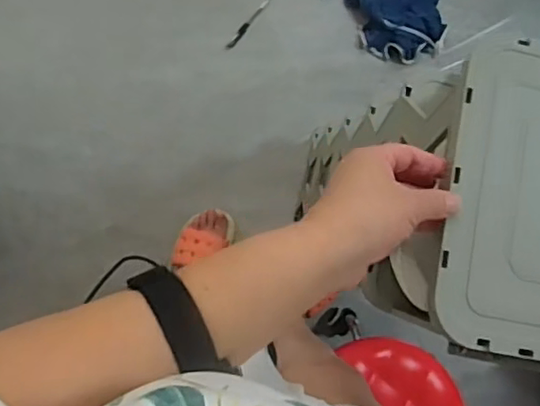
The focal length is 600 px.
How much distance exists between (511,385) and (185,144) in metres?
0.919

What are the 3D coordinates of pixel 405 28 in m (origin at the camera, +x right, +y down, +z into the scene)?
(0.302, -0.388, 1.270)

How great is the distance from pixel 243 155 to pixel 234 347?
3.234 ft

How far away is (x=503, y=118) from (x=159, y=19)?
951 mm

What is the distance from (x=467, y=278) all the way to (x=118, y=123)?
96.3 cm

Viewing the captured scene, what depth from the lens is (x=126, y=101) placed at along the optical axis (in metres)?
1.242

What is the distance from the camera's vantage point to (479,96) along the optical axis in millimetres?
428

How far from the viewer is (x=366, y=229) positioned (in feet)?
1.183

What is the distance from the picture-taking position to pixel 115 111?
1239 millimetres

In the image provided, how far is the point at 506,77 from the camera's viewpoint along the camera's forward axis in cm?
42.5

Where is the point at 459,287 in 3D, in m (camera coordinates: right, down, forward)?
(0.136, 0.059, 0.423)

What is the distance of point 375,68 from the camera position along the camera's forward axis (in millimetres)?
1301

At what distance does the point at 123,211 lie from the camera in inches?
49.70

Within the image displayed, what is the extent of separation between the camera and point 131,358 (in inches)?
12.15

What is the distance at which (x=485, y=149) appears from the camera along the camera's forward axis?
0.428 m

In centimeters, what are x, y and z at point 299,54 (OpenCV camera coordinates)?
(6.5, -32.6, 127.2)

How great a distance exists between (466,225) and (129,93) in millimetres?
952
